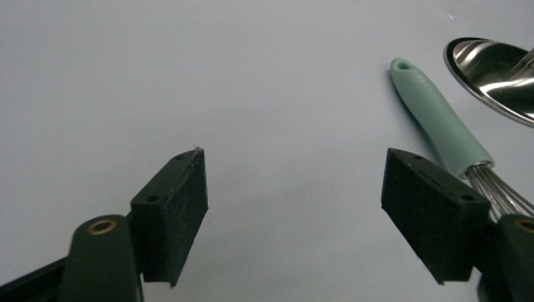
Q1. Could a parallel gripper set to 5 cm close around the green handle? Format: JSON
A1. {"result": true}

